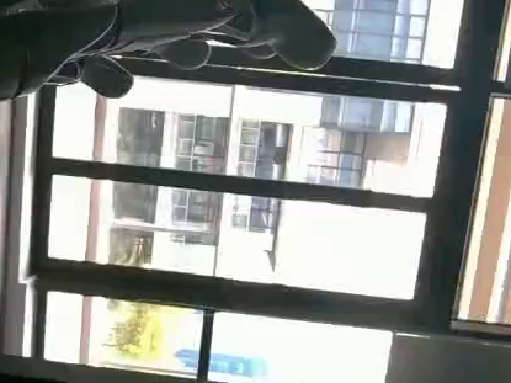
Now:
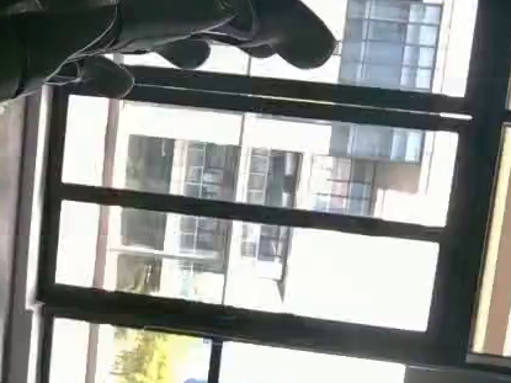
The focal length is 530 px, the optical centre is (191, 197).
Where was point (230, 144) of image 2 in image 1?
[220, 116]
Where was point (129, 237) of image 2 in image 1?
[121, 210]
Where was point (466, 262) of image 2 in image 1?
[452, 233]
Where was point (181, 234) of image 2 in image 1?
[172, 207]
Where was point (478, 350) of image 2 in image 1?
[462, 317]
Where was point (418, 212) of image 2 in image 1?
[407, 183]
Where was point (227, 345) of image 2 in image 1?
[218, 316]
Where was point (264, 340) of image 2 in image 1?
[254, 310]
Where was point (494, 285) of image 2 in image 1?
[479, 253]
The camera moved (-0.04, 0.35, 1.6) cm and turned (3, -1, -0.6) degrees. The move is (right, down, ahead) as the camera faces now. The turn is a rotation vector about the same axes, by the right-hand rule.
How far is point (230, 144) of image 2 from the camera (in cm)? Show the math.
Same point in image 1: (220, 116)
Lens distortion: small
Without the rotation = (220, 116) rotated by (-3, 1, 0.6) degrees = (230, 144)
Disparity in x = 230 - 230 = 0 px, too small to triangulate
Estimated depth ~ 275.0 cm
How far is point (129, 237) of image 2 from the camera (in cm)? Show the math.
Same point in image 1: (121, 210)
Lens distortion: small
Without the rotation = (121, 210) rotated by (-3, 1, 0.6) degrees = (130, 237)
Disparity in x = 130 - 129 = 1 px, too small to triangulate
Estimated depth ~ 288.2 cm
